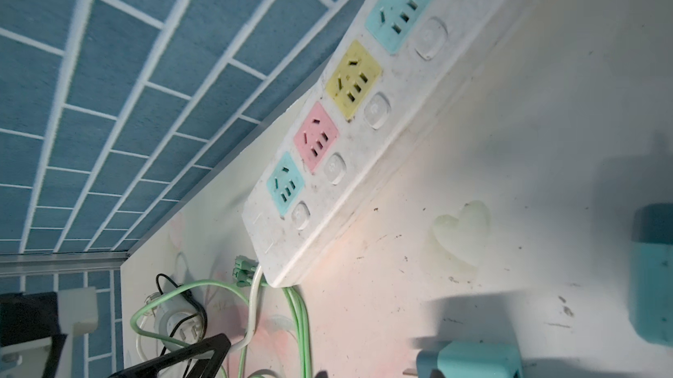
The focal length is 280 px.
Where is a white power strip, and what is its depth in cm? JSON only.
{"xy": [431, 19], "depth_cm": 14.1}
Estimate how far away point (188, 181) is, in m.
0.414
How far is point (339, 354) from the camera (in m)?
0.210
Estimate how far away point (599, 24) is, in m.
0.125
